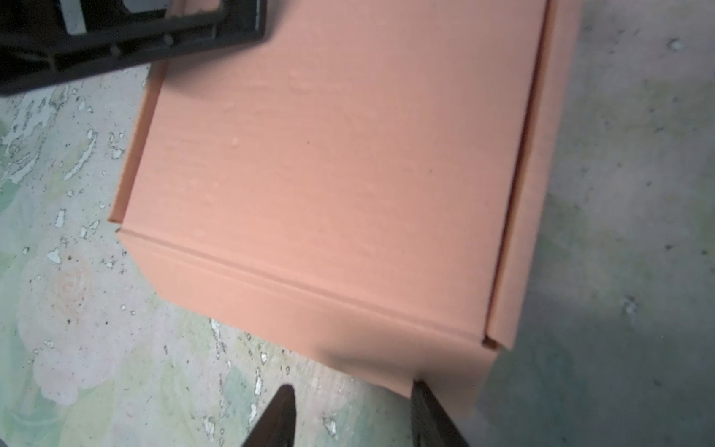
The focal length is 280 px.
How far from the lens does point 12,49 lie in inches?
2.97

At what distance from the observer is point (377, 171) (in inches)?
3.46

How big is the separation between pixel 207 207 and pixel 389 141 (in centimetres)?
6.8

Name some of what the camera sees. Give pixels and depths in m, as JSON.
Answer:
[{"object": "floral-printed bench", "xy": [45, 321], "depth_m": 0.186}]

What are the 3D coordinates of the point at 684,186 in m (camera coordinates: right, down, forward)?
(0.112, -0.012, 0.102)

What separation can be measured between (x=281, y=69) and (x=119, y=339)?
175 millimetres

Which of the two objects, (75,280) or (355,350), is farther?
(75,280)

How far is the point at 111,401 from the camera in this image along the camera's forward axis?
0.524 ft

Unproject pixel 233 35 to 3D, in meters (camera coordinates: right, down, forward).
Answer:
(-0.043, -0.061, 0.101)

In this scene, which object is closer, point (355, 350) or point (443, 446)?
point (443, 446)

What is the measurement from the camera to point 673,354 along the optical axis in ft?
0.31

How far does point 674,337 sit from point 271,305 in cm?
13.5

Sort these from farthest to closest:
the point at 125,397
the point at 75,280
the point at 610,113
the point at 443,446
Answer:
1. the point at 75,280
2. the point at 125,397
3. the point at 610,113
4. the point at 443,446

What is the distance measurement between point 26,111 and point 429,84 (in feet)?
1.05

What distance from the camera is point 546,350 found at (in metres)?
0.10

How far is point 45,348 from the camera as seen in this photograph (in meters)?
0.18

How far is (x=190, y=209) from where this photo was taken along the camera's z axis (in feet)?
0.34

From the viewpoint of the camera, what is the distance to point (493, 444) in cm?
10.5
